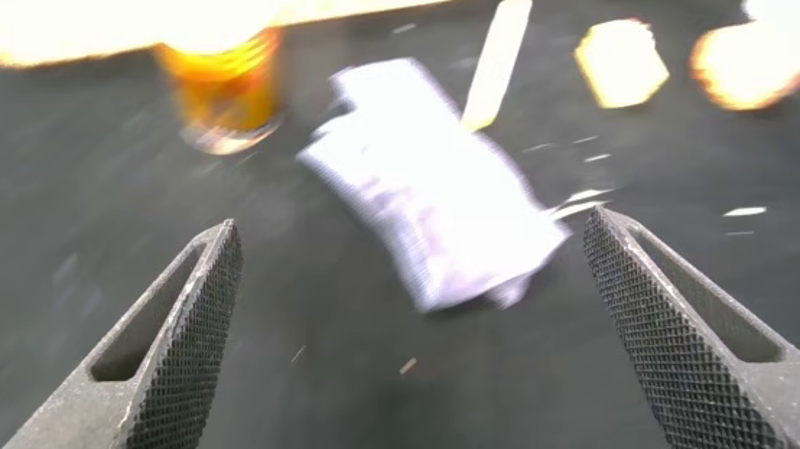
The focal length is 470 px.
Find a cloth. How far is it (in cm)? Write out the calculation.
Pixel: (433, 186)
Opposite edges: (337, 74), (518, 301)
Span in pixels = √((518 - 337)² + (301 - 74)²) = 290 px
Real span ≈ 20.8 cm
Depth = focal length × real span / span in pixels = 470 × 20.8 / 290 = 33.7 cm
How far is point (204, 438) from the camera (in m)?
0.247
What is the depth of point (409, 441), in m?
0.262
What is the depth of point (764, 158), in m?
0.400
